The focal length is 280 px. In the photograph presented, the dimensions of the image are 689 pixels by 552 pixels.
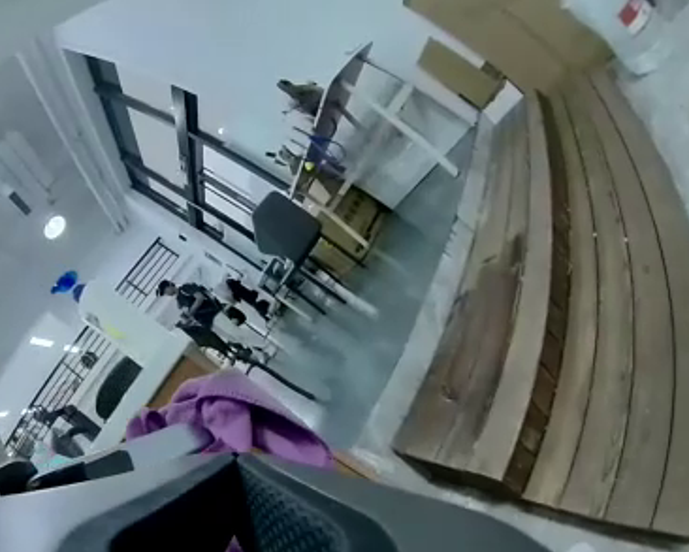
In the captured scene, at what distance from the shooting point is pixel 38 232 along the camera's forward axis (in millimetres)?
3156

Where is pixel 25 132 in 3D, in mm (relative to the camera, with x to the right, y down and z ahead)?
(-4397, -2479, 2323)

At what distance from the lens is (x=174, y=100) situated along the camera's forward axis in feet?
9.216

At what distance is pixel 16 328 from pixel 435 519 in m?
6.883

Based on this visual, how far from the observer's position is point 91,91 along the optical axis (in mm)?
2866

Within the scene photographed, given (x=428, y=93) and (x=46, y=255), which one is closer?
(x=428, y=93)

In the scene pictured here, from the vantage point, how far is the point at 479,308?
0.847m

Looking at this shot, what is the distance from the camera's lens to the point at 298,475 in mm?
77

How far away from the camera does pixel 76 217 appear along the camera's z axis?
13.065 feet

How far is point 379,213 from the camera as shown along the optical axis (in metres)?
2.476

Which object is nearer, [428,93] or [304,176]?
[428,93]

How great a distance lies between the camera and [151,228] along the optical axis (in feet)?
17.270

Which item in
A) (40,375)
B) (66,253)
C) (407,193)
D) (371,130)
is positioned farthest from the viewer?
(66,253)

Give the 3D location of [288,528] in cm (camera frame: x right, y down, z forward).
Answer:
(-1.0, 7.3, 6.3)

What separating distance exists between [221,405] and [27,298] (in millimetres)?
6566

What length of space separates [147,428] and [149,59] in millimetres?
3557

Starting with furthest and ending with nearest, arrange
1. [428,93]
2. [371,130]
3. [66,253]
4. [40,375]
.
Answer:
[66,253] > [40,375] > [371,130] > [428,93]

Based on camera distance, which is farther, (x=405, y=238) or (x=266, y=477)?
(x=405, y=238)

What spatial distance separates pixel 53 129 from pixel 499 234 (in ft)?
18.788

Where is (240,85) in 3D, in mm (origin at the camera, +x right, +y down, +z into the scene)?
(-793, -1726, 2227)

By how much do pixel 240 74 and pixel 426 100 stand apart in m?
1.566

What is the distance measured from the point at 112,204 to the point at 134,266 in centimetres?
145.2

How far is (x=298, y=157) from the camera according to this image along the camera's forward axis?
1783mm
